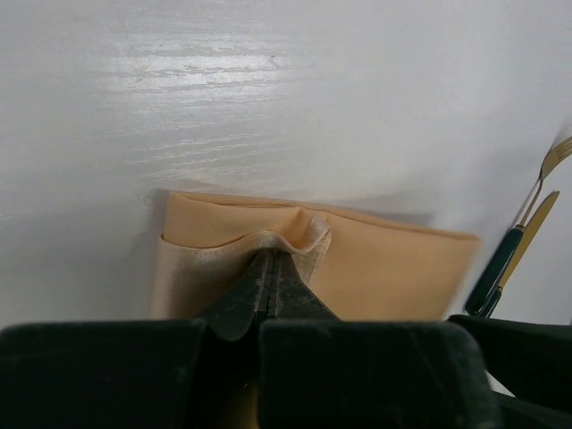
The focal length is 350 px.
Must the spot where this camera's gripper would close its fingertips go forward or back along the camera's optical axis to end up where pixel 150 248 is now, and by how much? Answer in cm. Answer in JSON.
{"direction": "back", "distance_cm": 2.6}

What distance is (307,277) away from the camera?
165 mm

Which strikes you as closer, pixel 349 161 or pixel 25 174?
pixel 25 174

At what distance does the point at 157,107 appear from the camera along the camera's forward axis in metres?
0.110

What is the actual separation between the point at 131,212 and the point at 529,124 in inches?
11.05

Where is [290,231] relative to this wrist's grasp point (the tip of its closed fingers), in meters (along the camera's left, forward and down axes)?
(-0.006, 0.002, -0.011)

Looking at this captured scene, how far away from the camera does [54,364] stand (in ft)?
0.104

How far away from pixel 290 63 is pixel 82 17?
68mm

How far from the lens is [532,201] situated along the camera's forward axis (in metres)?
0.299

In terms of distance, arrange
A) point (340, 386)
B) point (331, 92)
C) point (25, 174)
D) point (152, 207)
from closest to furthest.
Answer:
point (340, 386)
point (25, 174)
point (152, 207)
point (331, 92)

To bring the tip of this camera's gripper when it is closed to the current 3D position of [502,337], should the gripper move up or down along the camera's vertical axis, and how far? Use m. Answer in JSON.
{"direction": "down", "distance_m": 0.047}

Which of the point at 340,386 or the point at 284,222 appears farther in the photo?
the point at 284,222

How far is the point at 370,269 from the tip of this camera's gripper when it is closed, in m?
0.068

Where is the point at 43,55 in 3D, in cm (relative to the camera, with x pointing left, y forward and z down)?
(6.4, 9.1, -4.3)

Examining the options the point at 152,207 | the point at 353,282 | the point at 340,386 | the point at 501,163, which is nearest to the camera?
the point at 340,386

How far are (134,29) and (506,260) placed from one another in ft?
1.019

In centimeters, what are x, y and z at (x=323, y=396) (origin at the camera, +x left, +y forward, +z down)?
(-0.3, 3.0, 1.5)

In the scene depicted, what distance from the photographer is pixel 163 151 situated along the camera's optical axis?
0.379 ft

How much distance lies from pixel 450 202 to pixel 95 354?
233 mm

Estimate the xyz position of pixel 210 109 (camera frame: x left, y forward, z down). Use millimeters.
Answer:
(27, 120, -38)

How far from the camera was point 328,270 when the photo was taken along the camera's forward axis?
17.7 cm

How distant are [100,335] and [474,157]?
24.6 cm

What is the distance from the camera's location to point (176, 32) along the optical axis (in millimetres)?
107

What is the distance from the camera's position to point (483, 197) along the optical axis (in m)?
0.254

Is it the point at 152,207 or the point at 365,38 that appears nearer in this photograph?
the point at 152,207

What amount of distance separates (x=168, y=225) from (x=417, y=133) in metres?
0.138

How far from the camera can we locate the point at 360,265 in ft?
0.617
